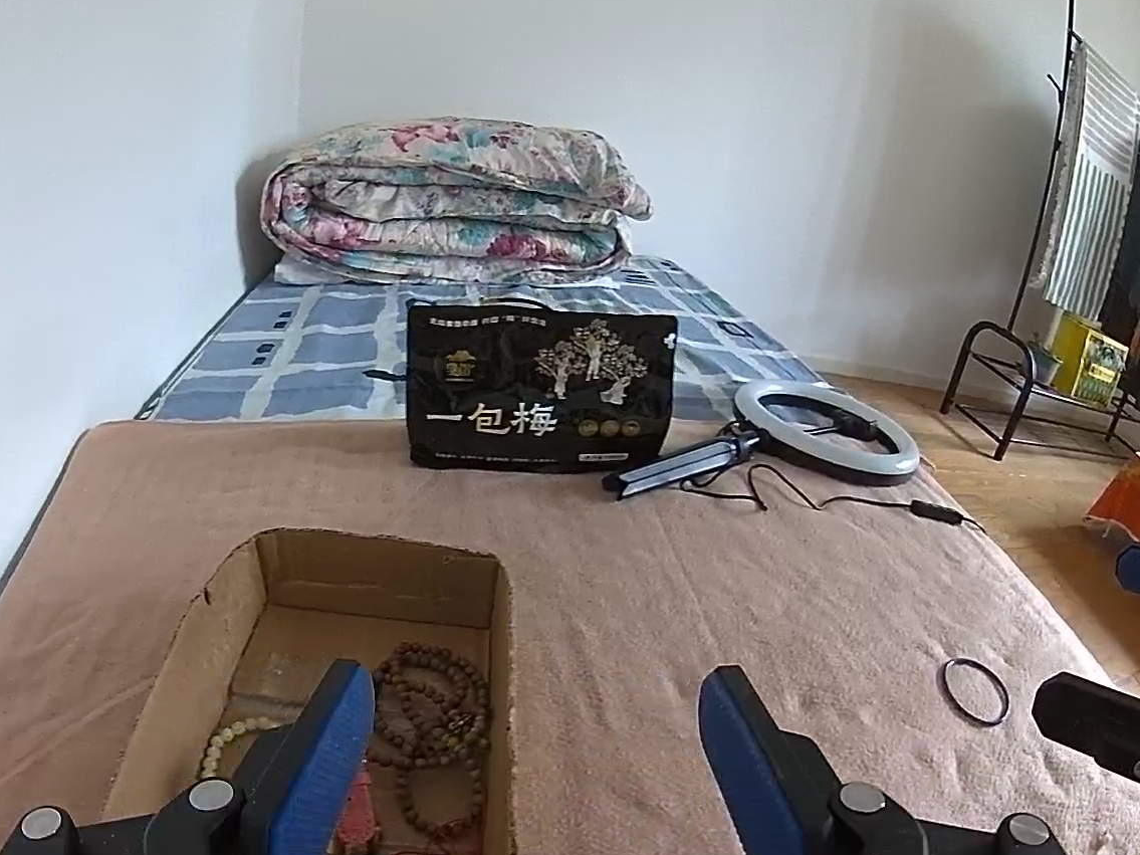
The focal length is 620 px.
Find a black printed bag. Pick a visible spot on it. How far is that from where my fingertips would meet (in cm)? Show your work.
Where the fingertips would meet: at (530, 674), depth ≈ 13.1 cm
Black printed bag: at (509, 386), depth ≈ 52.8 cm
Ahead = object depth - fingertip depth = 52.8 - 13.1 = 39.7 cm
Right of the fingertips ≈ -1.8 cm
Down from the fingertips ≈ -14.4 cm
Distance = √(ahead² + right² + down²) = √(39.7² + (-1.8)² + (-14.4)²) = 42.3 cm
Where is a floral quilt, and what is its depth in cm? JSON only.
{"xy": [465, 200], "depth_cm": 105.6}
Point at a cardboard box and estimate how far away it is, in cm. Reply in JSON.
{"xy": [297, 599], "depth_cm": 38.8}
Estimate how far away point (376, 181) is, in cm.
99.3
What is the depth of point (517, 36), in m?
1.231
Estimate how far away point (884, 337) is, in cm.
188.6
